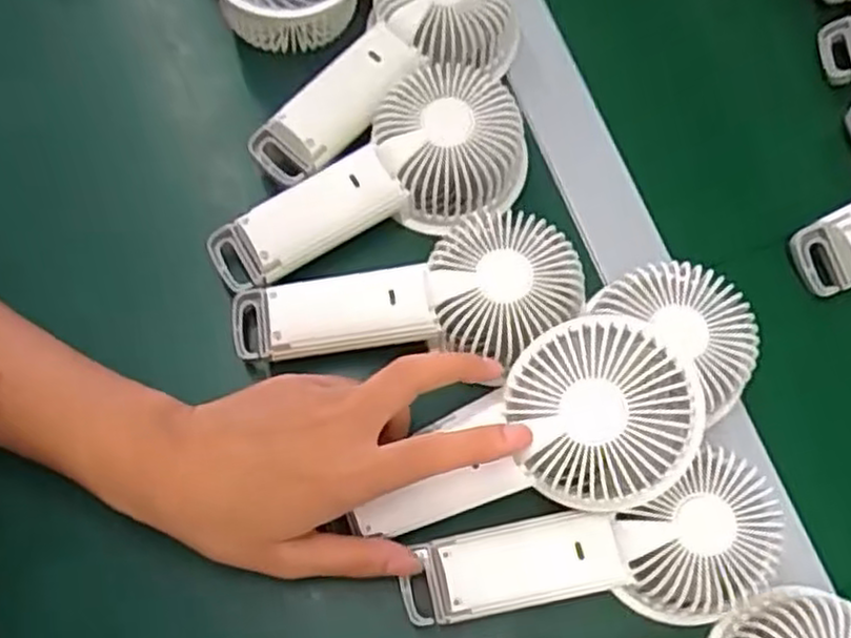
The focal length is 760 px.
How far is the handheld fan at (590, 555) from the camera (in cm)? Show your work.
Edge pixels: (411, 622), (777, 496)
Physical span: about 18.5 cm
Span in the image = sqrt((777 - 411)^2 + (622 - 496)^2) = 387 px
Depth = focal length * physical span / span in the image = 760 * 18.5 / 387 = 36.3 cm
